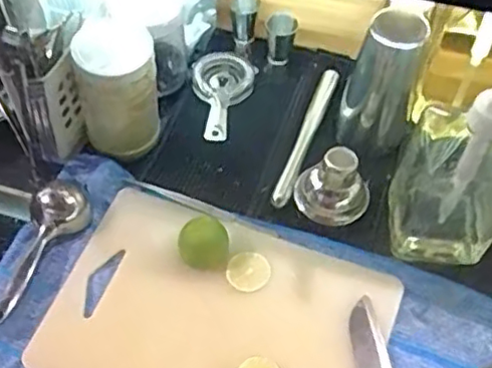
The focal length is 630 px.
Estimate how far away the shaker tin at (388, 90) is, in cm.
72.1
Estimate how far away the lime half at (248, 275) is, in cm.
70.0
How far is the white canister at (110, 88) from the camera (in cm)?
73.3
